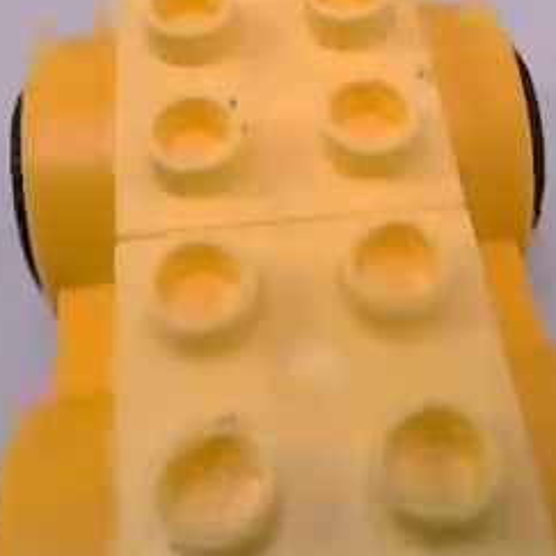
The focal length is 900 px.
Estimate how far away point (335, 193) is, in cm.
7.9
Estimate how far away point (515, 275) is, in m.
0.089
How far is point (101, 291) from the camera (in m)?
0.095
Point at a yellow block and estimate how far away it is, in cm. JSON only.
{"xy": [335, 552], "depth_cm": 6.2}
